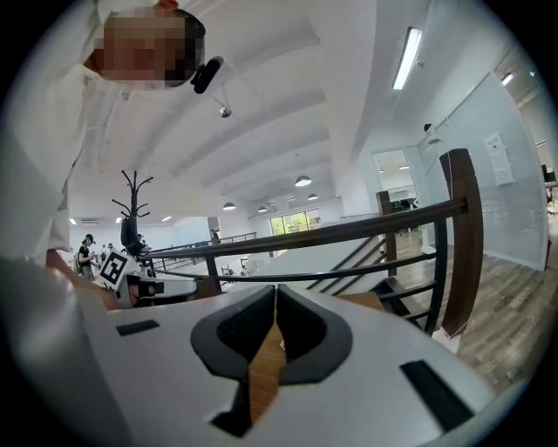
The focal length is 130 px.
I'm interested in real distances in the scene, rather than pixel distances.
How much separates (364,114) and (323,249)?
199.2 centimetres

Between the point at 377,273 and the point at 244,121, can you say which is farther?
the point at 244,121

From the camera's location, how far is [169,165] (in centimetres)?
334.0

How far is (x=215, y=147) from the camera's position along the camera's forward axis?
3.341 meters

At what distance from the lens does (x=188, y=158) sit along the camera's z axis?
11.190ft

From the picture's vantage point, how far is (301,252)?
223.3 centimetres

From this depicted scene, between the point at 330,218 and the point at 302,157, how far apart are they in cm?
289.4

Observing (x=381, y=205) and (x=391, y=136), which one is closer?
(x=381, y=205)

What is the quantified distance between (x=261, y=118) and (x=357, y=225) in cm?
341.7

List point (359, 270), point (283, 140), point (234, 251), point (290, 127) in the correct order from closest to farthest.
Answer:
point (359, 270), point (234, 251), point (290, 127), point (283, 140)

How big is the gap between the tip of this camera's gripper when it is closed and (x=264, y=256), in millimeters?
7898

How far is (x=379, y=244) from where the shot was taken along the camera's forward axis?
1722 mm

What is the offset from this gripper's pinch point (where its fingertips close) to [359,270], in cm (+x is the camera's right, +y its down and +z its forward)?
(39.4, 18.6, 46.2)

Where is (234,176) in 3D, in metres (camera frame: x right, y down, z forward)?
(-1.864, -1.826, 5.092)

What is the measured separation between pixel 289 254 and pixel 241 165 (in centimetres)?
382.9

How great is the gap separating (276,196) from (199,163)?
3546 millimetres

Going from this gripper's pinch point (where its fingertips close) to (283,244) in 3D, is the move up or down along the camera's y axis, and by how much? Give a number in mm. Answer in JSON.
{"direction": "down", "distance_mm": 68}

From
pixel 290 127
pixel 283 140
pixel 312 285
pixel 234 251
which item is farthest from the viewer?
pixel 283 140

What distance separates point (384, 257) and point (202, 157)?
516.2 centimetres

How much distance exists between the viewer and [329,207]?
577.0 cm

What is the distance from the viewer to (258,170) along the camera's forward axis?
5.076m

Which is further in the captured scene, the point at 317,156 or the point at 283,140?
the point at 317,156

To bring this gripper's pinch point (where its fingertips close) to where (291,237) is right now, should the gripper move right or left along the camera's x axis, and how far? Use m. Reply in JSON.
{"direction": "right", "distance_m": 0.063}

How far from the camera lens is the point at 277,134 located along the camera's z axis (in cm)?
332.8

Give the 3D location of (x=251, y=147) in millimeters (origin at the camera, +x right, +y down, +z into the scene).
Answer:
(-890, -2282, 3695)

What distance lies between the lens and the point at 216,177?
4946 millimetres

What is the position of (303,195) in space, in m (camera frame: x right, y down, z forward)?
(1.102, -1.199, 6.109)
